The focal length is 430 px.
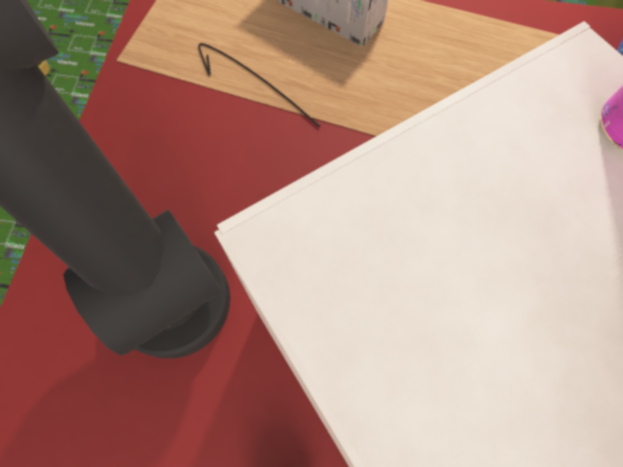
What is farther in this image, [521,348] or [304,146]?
[304,146]

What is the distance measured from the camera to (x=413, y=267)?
247 millimetres

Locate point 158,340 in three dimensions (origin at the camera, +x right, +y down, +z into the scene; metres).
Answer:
(-0.154, 0.107, 0.431)

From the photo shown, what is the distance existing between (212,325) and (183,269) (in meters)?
0.10

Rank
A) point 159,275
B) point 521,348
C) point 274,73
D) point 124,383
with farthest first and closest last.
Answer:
point 274,73
point 124,383
point 159,275
point 521,348

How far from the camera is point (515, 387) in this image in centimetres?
22.3

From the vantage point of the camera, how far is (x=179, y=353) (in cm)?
43.3

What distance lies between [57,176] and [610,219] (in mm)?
334

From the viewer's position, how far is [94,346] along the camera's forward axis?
1.515 ft

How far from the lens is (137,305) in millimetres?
350

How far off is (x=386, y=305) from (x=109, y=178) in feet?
0.67

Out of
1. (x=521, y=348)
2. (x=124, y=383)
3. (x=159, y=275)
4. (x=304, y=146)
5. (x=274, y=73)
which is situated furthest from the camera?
(x=274, y=73)

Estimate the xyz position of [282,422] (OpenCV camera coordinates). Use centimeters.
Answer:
(-2.9, 19.2, 43.6)

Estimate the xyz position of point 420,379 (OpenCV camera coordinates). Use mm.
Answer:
(56, 76, 224)

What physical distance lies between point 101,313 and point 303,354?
0.20 meters

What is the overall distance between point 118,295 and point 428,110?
27.5 centimetres

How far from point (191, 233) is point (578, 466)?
422mm

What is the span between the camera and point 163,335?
0.43 metres

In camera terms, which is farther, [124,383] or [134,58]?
[134,58]

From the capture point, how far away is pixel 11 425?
43.3cm

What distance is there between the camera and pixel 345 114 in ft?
1.89

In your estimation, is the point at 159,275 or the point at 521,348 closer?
the point at 521,348

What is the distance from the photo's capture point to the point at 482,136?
0.28 meters
